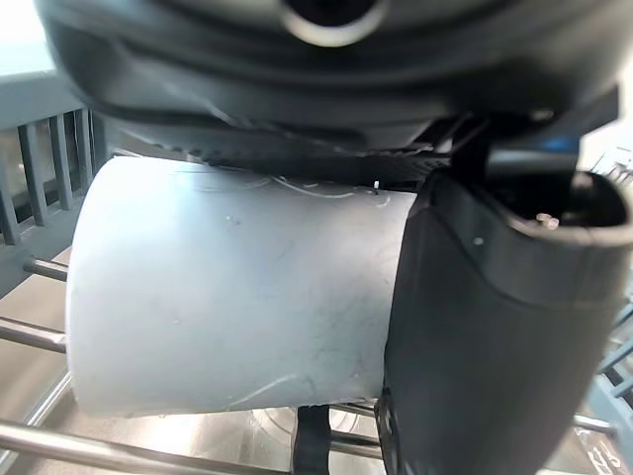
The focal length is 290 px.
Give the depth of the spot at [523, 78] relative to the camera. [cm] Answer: 4.2
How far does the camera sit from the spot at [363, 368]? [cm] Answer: 8.0
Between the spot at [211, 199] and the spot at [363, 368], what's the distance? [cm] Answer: 6.0
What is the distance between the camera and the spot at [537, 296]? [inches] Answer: 1.7
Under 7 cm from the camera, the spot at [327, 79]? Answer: Yes.
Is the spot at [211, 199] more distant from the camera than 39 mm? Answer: Yes.
